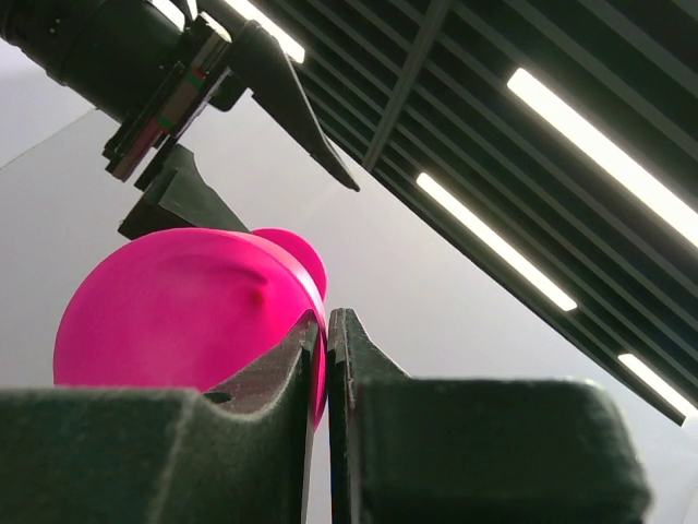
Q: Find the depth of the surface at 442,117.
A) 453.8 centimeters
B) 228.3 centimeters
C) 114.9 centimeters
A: B
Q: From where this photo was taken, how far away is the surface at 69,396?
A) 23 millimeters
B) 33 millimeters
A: B
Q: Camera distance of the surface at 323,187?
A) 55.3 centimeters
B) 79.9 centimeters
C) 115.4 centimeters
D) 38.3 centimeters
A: B
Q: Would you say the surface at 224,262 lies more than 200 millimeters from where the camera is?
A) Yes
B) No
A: B
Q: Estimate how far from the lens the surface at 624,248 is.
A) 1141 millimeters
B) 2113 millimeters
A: B
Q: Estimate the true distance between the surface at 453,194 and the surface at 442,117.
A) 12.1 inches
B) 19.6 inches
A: B
